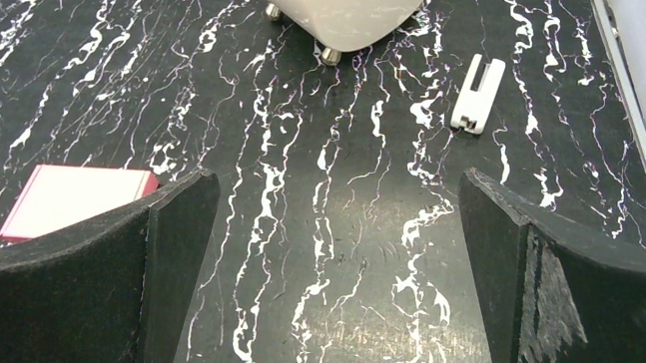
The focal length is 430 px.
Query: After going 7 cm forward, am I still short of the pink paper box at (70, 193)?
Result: Yes.
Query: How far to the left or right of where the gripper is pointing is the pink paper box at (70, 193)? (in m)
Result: left 0.284
